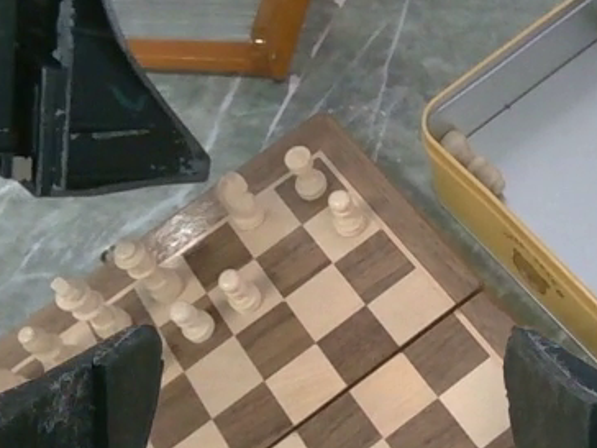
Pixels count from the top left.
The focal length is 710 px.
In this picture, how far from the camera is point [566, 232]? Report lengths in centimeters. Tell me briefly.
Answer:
From the viewpoint of this photo, point [566, 232] is 36.0 cm away.
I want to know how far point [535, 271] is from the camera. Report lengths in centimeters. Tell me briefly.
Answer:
In camera coordinates, point [535, 271] has a depth of 32.7 cm.
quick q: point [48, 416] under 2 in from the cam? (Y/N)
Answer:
N
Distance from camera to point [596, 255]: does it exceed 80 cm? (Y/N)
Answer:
N
